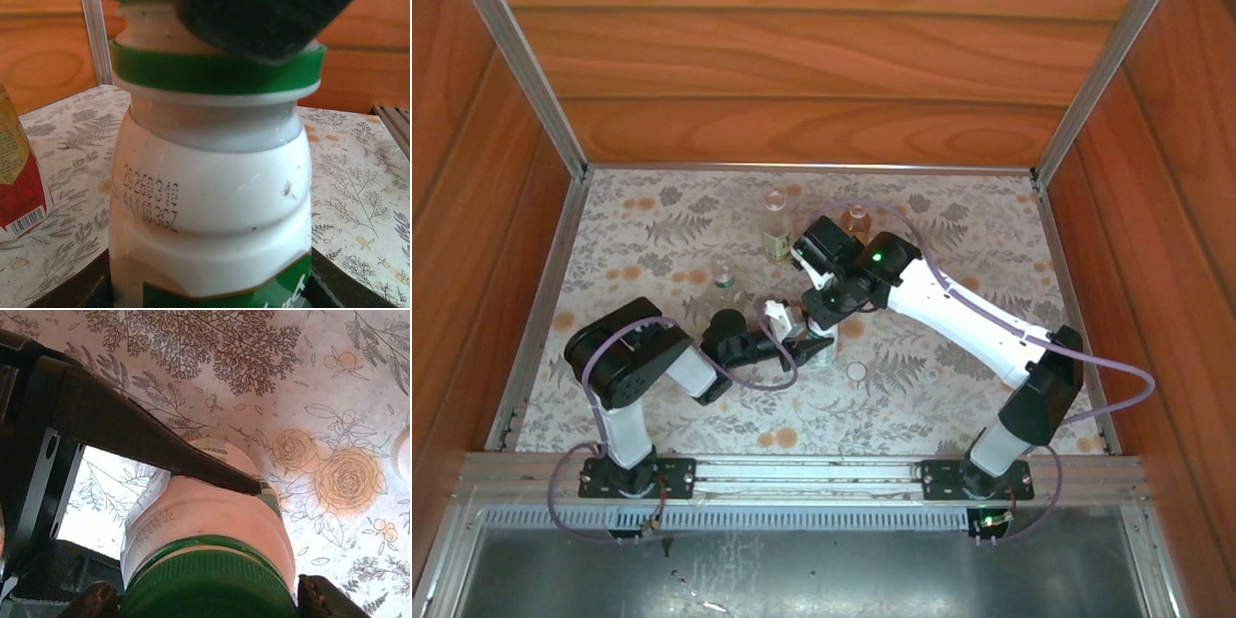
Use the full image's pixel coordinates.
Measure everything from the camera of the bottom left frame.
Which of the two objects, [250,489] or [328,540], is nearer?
[250,489]

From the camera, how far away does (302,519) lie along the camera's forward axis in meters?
0.285

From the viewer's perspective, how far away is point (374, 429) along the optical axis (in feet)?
0.916

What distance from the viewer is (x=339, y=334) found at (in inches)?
10.78

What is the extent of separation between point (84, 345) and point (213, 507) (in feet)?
0.660

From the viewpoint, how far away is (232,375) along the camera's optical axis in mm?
277

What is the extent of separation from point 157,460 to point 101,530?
16.5cm

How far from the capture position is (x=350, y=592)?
0.950 ft

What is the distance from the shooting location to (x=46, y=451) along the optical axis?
138mm

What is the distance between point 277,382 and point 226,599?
0.215 metres

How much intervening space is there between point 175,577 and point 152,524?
0.106 ft

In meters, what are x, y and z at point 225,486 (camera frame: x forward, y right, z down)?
(0.143, 0.007, 0.008)

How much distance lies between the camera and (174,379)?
10.93 inches

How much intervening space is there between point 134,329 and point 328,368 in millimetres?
128

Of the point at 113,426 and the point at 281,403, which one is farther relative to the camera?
the point at 281,403

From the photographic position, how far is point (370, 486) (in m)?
0.283

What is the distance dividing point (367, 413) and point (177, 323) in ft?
0.447

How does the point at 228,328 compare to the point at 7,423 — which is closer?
the point at 7,423

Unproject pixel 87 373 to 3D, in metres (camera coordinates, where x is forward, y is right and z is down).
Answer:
(0.129, -0.036, -0.027)

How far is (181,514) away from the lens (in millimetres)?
112

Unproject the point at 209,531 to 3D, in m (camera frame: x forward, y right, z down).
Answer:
(0.100, 0.001, 0.016)
